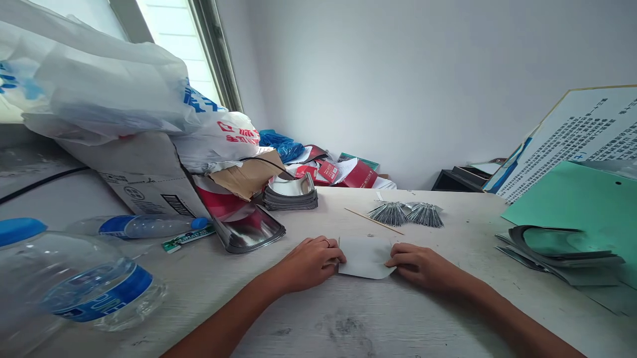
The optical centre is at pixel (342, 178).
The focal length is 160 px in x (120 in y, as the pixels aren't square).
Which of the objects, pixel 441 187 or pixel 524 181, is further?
pixel 441 187

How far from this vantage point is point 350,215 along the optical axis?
46.6 cm

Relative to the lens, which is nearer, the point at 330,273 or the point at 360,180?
the point at 330,273

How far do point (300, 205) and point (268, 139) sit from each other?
0.693m

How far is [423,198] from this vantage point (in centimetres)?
59.2

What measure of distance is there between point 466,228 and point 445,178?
0.959 metres

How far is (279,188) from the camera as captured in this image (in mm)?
432

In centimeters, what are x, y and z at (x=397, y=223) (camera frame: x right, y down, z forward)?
(15.2, 16.7, 43.8)

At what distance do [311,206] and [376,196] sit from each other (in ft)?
0.806

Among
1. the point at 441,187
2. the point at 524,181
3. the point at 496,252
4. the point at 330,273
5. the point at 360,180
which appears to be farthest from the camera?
the point at 441,187

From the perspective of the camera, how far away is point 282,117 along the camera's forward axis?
105.8 centimetres

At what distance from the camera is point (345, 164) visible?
3.783 ft

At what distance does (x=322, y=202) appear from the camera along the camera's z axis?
536 mm

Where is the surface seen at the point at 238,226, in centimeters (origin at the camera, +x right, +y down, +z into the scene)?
(-25.0, 15.4, 37.5)

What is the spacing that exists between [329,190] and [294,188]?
0.200 metres

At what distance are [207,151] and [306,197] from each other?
26.6 centimetres

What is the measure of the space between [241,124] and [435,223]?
67.4 cm

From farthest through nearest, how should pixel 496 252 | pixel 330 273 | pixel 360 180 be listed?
1. pixel 360 180
2. pixel 496 252
3. pixel 330 273

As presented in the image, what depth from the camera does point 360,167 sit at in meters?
1.051

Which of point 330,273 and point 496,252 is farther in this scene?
point 496,252

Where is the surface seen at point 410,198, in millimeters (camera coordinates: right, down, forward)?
(253, 105, 587)

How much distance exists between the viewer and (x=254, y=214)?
1.333 feet

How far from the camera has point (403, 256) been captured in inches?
10.93
